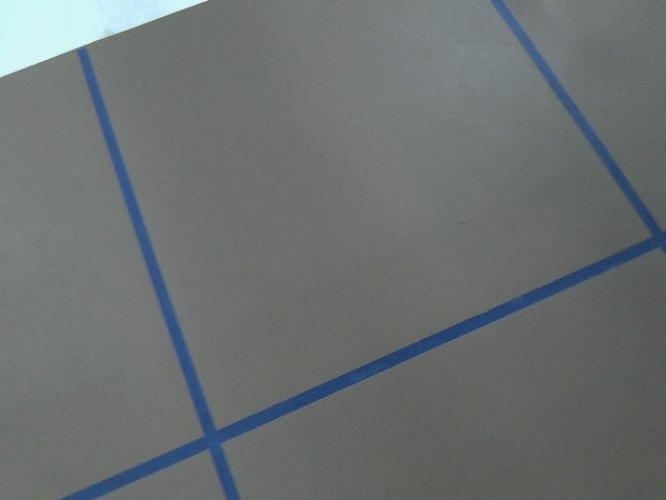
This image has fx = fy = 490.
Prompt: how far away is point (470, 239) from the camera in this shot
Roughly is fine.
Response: approx. 410 mm

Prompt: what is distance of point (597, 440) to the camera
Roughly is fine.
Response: approx. 357 mm

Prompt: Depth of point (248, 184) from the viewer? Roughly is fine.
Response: approx. 436 mm

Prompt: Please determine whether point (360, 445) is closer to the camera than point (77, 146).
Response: yes

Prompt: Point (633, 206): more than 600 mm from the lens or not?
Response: no

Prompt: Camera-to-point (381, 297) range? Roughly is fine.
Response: approx. 399 mm

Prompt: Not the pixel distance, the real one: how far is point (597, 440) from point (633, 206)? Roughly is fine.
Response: approx. 195 mm

